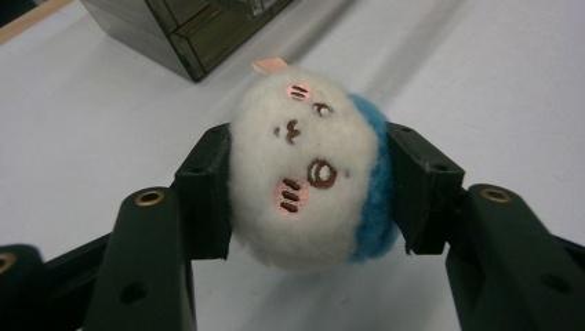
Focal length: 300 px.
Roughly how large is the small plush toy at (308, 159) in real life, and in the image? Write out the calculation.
Actual size ≈ 6.6 cm
Endpoints: (300, 69), (318, 267)
Size in the image = √((318 - 300)² + (267 - 69)²) = 199 px
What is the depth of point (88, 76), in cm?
23.3
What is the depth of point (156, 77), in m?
0.217
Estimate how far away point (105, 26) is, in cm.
24.6
